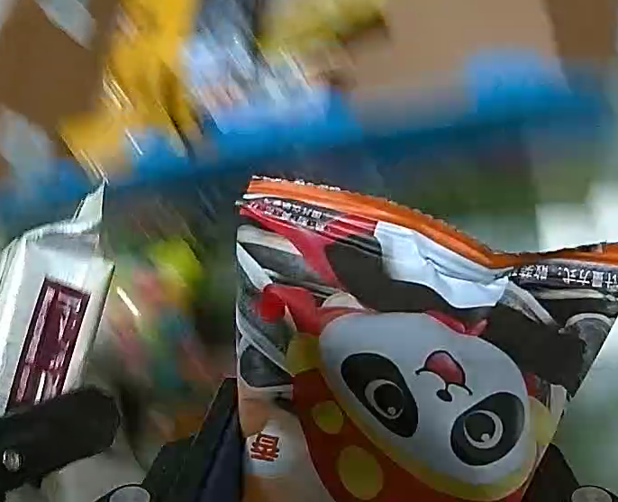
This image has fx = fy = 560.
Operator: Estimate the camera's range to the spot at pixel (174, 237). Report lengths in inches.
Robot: 11.5 in or so.
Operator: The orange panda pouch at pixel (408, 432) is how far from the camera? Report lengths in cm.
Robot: About 8.4 cm from the camera.
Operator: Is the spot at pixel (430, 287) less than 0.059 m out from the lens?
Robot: Nope.
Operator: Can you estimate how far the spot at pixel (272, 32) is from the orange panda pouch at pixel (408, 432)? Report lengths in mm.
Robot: About 269 mm, straight-line.
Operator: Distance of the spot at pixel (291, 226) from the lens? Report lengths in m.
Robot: Around 0.092 m.
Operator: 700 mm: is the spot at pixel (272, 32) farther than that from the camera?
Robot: Nope.
